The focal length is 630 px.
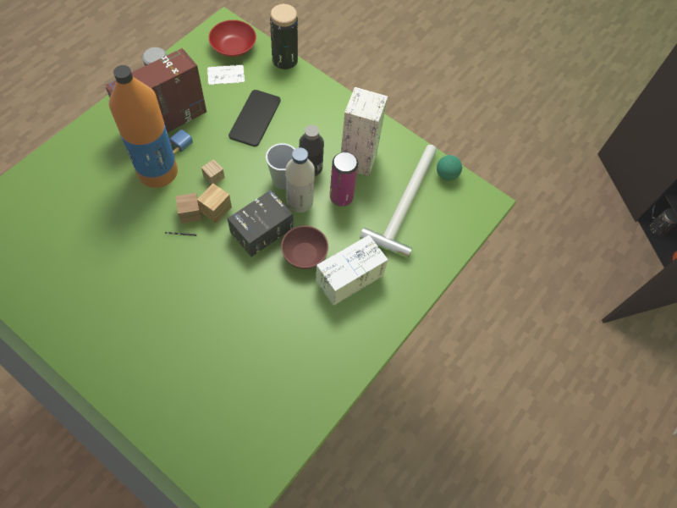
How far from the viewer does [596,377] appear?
2217mm

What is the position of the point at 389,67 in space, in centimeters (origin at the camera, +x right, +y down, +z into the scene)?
(22.9, -83.5, 281.1)

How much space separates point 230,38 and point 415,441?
1373 mm

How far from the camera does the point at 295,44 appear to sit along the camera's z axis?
148.1cm

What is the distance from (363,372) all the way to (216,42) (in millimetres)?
894

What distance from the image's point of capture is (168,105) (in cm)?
137.0

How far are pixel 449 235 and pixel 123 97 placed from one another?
0.710 meters

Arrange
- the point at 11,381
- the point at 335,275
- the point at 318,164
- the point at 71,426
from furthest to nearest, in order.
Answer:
the point at 11,381
the point at 318,164
the point at 335,275
the point at 71,426

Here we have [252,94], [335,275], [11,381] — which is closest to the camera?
[335,275]

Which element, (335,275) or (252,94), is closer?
(335,275)

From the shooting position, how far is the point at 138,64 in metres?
2.738

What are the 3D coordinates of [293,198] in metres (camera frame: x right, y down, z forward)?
(-0.095, -0.116, 1.317)

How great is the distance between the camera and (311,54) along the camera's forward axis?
282.0 centimetres

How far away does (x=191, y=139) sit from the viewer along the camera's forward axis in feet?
4.623

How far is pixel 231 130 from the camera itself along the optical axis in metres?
1.439

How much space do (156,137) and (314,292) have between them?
1.438ft

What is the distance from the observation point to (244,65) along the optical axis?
1539 mm

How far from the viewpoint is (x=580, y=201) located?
2547 millimetres

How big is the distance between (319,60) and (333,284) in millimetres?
1847

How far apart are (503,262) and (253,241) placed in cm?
139.4

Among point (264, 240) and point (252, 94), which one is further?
point (252, 94)

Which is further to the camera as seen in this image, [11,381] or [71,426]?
[11,381]

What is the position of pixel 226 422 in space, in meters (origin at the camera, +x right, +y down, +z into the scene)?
(-0.206, 0.310, 1.154)
